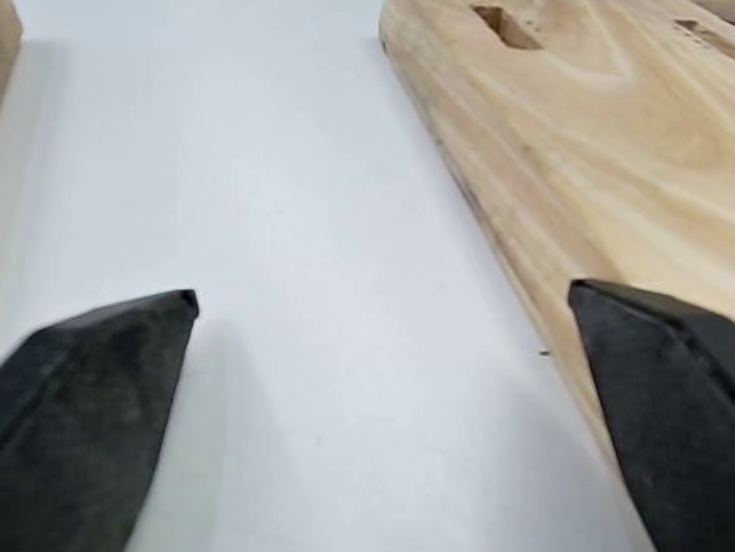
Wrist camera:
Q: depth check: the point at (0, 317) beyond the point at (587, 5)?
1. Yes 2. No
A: 2
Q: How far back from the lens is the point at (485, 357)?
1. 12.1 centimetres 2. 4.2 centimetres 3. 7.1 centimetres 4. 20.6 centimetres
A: 1
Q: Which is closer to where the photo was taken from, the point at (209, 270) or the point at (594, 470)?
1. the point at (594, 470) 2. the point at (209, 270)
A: 1
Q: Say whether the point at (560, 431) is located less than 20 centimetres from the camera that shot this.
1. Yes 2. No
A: 1
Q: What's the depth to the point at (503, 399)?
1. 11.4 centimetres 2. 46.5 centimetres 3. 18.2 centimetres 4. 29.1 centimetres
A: 1
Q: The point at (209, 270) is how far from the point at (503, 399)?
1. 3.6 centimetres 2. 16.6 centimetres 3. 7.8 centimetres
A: 3
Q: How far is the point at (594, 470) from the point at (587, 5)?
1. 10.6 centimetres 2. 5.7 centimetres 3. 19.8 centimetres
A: 3
